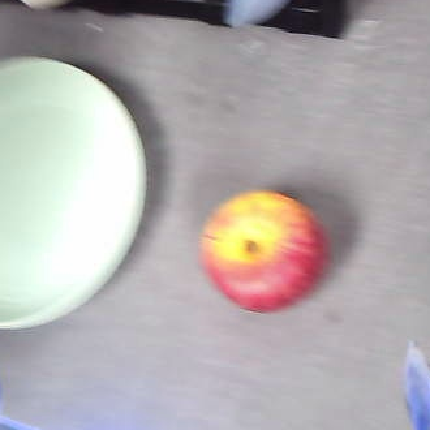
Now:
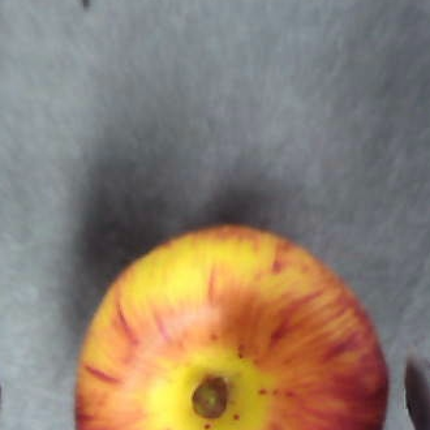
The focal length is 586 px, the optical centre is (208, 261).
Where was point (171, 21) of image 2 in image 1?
[263, 114]
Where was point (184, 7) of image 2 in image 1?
[269, 108]
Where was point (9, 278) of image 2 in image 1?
[189, 226]
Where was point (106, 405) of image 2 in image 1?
[215, 250]
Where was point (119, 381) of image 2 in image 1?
[220, 241]
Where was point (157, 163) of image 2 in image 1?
[254, 176]
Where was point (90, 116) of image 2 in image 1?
[226, 157]
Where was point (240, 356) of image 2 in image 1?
[261, 232]
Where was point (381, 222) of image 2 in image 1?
[356, 201]
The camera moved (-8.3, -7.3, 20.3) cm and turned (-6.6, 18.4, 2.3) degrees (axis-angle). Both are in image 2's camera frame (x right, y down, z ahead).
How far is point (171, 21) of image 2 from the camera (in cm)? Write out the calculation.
In image 1: (263, 114)
Lens distortion: small
Corrected for the turn = (263, 114) rotated by (6.6, -18.4, -2.3) degrees = (63, 36)
Disparity in x = 63 − 171 = -108 px
Pixels from centre = 63 − 208 = -145 px
Depth = (focal length × move right − pixels from centre × move ahead) / disparity = (586 × (-8.3) − (-145) × 20.3) / (-108) = (-4863.8 − (-2943.5)) / (-108) = -1920.3 / (-108) = 17.8 cm
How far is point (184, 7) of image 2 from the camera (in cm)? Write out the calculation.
In image 1: (269, 108)
Lens distortion: small
Corrected for the turn = (269, 108) rotated by (6.6, -18.4, -2.3) degrees = (69, 30)
Disparity in x = 69 − 184 = -115 px
Pixels from centre = 69 − 208 = -139 px
Depth = (focal length × move right − pixels from centre × move ahead) / disparity = (586 × (-8.3) − (-139) × 20.3) / (-115) = (-4863.8 − (-2821.7)) / (-115) = -2042.1 / (-115) = 17.8 cm
